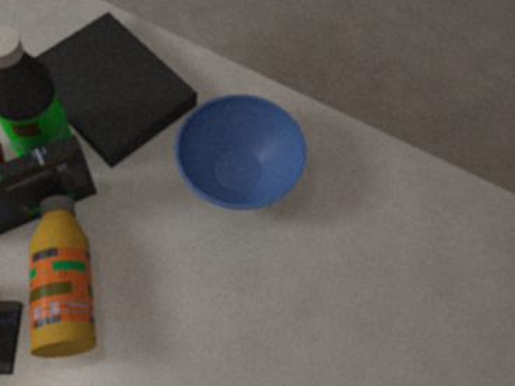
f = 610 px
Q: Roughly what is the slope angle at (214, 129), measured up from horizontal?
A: ~46 deg
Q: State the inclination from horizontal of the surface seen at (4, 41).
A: ~0 deg
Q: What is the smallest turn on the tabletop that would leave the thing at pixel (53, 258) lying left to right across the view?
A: ~79 deg
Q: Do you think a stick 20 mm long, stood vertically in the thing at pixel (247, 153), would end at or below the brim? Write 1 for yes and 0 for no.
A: 1
